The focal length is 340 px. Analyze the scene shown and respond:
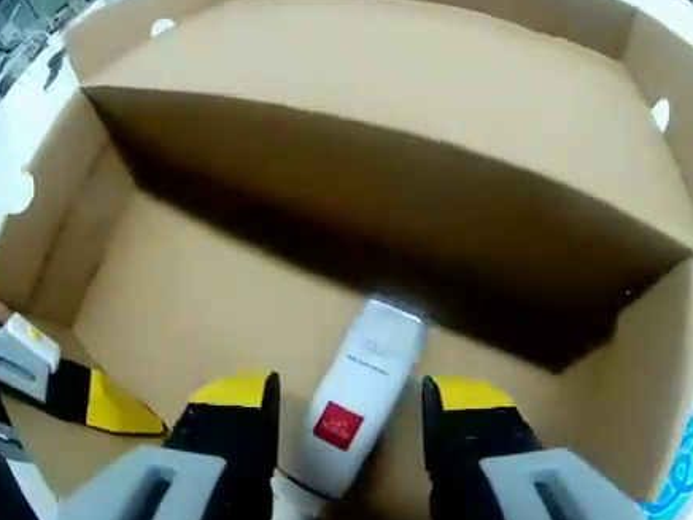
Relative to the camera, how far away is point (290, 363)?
158 mm

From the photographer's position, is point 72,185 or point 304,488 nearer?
point 304,488

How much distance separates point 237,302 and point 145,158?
13.4 centimetres

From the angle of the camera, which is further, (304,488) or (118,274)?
(118,274)

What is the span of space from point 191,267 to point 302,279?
0.239 ft

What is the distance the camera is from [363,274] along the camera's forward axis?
168 millimetres

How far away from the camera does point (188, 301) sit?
0.18 metres

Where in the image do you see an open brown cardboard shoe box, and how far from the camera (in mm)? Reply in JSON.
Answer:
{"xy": [204, 301], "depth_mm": 179}

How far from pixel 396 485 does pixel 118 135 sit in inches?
10.76

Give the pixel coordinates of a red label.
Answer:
[352, 420]

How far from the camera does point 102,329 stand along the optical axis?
185mm

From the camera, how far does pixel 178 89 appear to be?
0.377 feet

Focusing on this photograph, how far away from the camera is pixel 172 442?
6.7 cm

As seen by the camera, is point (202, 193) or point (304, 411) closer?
point (304, 411)

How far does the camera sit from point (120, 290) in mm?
193

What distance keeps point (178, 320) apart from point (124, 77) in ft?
0.48

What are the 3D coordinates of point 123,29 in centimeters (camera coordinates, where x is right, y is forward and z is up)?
(-16.0, 15.6, 16.2)

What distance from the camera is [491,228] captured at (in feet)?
0.35

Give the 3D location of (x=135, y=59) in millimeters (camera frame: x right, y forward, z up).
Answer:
(-133, 152, 124)
